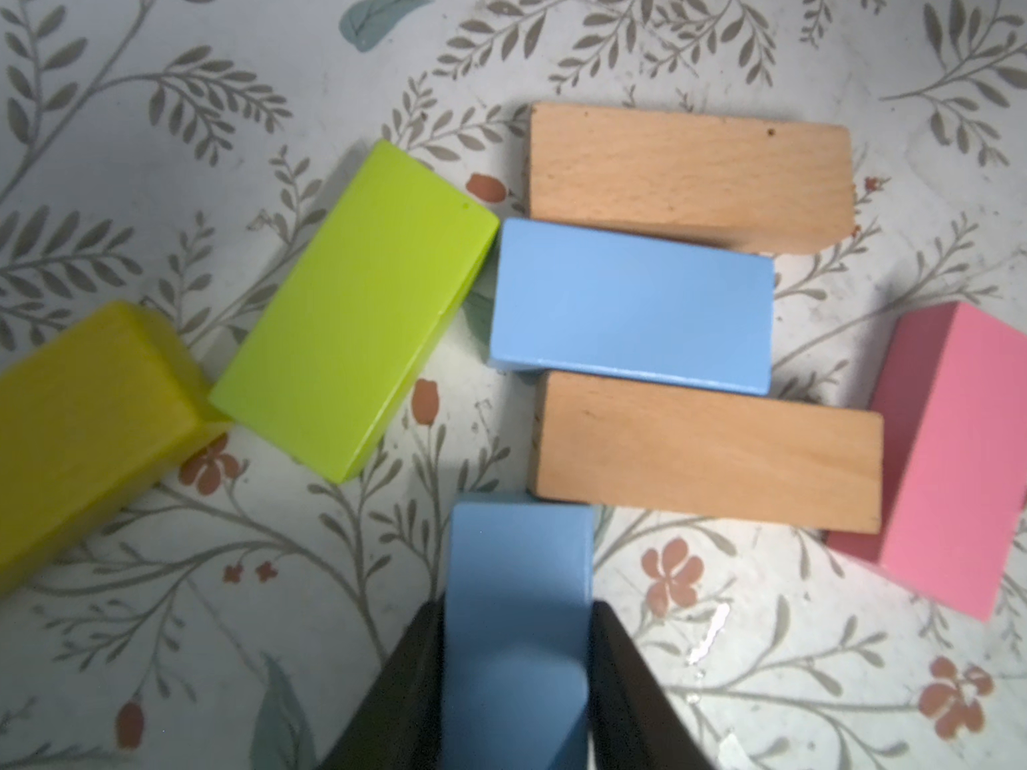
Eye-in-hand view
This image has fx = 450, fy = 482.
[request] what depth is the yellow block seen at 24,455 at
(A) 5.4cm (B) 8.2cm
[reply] (B) 8.2cm
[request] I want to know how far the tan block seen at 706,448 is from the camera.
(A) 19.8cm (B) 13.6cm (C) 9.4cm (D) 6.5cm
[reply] (C) 9.4cm
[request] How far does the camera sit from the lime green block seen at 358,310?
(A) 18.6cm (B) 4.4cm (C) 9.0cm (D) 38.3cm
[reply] (C) 9.0cm
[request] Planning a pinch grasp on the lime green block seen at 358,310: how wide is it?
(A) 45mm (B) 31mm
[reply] (B) 31mm
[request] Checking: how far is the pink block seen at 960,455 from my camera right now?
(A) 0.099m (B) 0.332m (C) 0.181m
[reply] (A) 0.099m
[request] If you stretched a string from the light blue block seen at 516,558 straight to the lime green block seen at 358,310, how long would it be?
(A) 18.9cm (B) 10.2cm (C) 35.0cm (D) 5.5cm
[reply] (D) 5.5cm
